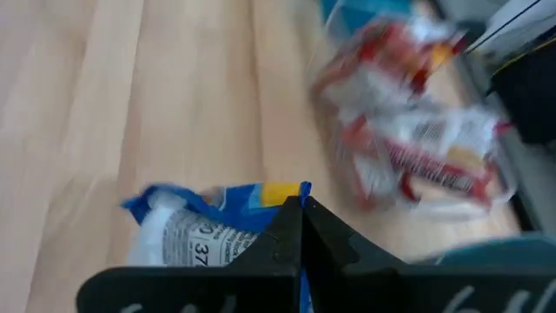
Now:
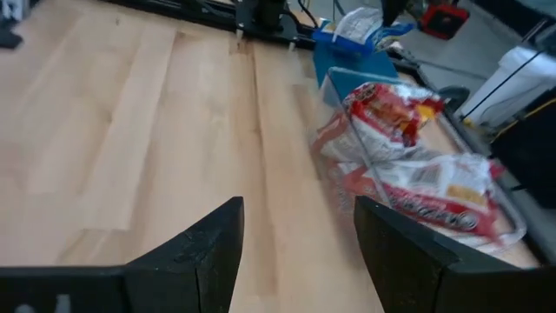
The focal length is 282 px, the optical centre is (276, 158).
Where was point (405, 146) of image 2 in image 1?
[412, 96]
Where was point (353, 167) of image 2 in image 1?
[353, 118]
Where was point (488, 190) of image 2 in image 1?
[489, 152]
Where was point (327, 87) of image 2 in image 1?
[334, 18]
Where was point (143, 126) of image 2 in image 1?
[124, 59]
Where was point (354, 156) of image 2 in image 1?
[357, 104]
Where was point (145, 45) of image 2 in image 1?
out of view
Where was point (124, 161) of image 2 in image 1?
[106, 101]
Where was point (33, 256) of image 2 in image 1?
[22, 205]
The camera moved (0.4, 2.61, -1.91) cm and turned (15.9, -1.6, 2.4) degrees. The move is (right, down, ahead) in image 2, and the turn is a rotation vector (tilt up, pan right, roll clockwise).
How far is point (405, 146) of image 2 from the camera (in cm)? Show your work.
Same point in image 1: (412, 96)
Lens distortion: small
With the camera's turn undone = (412, 96) rotated by (-15.9, 1.6, -2.4) degrees = (417, 169)
Disparity in y = 169 − 146 = 23 px
Pixels from centre = 169 − 158 = 11 px
Depth = (focal length × move down − pixels from centre × move ahead) / disparity = (282 × 2.61 − 11 × (-1.91)) / 23 = (736.02 − (-21.01)) / 23 = 757.03 / 23 = 32.9 cm
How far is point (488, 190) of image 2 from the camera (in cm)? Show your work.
Same point in image 1: (489, 152)
Lens distortion: small
With the camera's turn undone = (489, 152) rotated by (-15.9, 1.6, -2.4) degrees = (509, 223)
Disparity in y = 223 − 190 = 33 px
Pixels from centre = 223 − 158 = 65 px
Depth = (focal length × move down − pixels from centre × move ahead) / disparity = (282 × 2.61 − 65 × (-1.91)) / 33 = (736.02 − (-124.15)) / 33 = 860.17 / 33 = 26.1 cm
